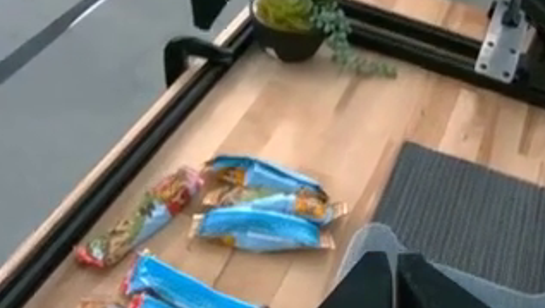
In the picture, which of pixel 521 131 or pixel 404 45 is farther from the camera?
pixel 404 45

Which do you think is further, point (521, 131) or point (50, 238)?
point (521, 131)

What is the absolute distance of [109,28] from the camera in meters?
2.14

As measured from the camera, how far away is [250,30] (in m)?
0.73

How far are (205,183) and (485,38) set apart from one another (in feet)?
1.38

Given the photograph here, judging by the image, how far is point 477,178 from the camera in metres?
0.59

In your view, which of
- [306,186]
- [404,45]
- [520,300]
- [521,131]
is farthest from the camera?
[404,45]

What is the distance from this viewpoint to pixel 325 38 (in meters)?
0.70

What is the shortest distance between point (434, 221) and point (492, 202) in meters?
0.07

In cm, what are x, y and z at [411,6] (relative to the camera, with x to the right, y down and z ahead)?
(20.6, -21.7, 81.0)

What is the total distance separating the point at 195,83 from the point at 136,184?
0.495 feet

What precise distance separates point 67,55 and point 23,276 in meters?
1.67

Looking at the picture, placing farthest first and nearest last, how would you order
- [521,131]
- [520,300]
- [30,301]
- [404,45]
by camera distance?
[404,45] > [521,131] > [30,301] > [520,300]

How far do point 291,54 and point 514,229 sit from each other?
33.6cm

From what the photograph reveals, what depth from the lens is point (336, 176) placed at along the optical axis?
590 millimetres

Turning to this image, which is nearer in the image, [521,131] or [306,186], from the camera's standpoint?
[306,186]

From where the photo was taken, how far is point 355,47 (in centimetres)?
73.8

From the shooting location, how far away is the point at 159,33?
2126 millimetres

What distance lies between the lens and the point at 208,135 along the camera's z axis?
0.62 m

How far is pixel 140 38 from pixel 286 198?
1.71 m

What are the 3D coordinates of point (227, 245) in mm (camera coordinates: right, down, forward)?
(-40, 85, 526)

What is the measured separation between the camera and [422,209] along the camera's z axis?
1.843 ft

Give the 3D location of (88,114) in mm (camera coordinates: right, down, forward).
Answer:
(-569, -122, 1834)
